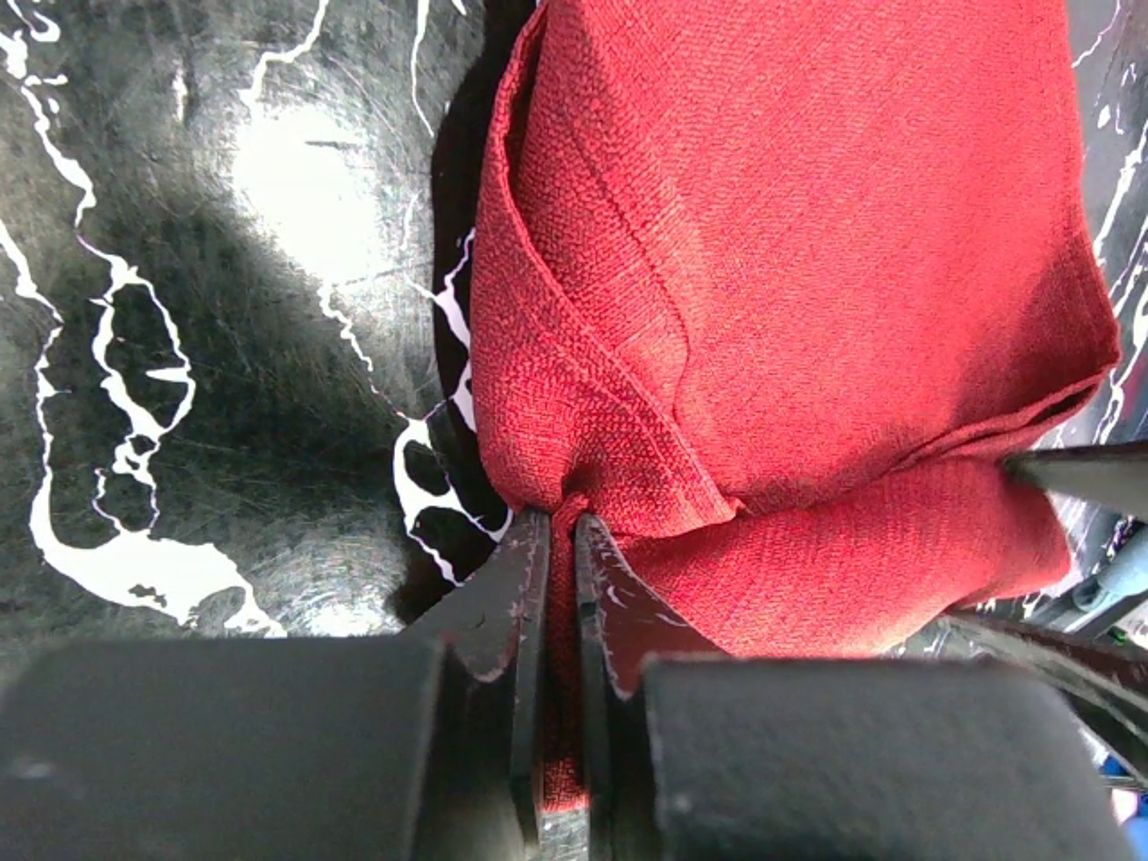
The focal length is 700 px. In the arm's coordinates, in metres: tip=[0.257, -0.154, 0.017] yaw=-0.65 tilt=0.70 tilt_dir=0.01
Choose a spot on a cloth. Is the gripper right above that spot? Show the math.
Cloth: pixel (786, 286)
Where the gripper would land: (546, 509)
Gap right in the picture: about 0.067 m
Gap up in the picture: about 0.043 m
Picture right, in the arm's axes = (cos(yaw), sin(yaw)) = (cos(-0.65), sin(-0.65)) = (0.796, -0.605)
Picture up, in the arm's axes = (-sin(yaw), cos(yaw)) = (0.605, 0.796)
Move = gap right * picture right + gap up * picture up = 0.067 * (0.796, -0.605) + 0.043 * (0.605, 0.796) = (0.079, -0.006) m
Target = tip + move = (0.257, -0.154) + (0.079, -0.006) = (0.336, -0.160) m
Length of the move = sqrt(0.079^2 + (-0.006)^2) = 0.079 m
Lined up (within 0.02 m)? 0.079 >= 0.02, so no
